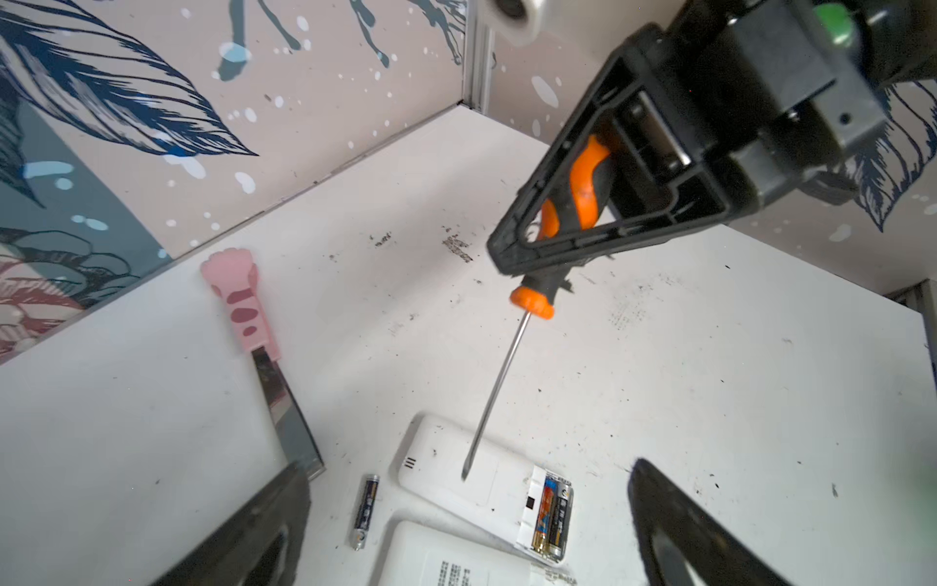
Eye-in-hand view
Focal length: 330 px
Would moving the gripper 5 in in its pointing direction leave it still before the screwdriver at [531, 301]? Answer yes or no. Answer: no
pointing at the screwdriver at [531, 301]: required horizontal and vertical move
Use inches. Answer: right by 1.1, up by 0.9
